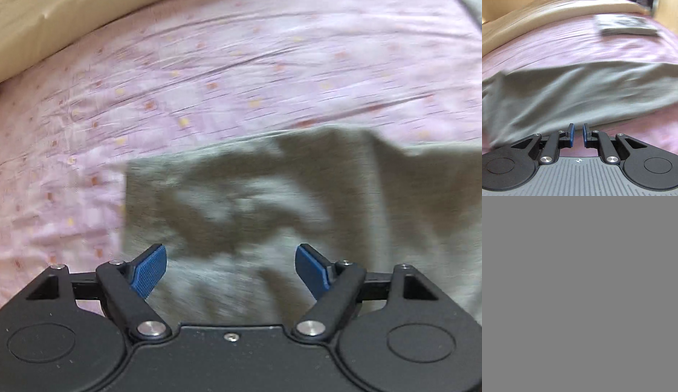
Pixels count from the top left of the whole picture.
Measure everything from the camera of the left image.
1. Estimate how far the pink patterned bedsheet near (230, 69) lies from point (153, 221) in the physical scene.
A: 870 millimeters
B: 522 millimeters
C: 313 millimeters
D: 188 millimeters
D
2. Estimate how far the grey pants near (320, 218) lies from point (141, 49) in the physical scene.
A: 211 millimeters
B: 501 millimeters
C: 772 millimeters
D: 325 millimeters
D
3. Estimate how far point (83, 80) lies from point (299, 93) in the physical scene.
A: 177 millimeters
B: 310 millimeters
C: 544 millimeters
B
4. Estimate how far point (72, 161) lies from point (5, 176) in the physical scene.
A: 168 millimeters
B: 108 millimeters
A
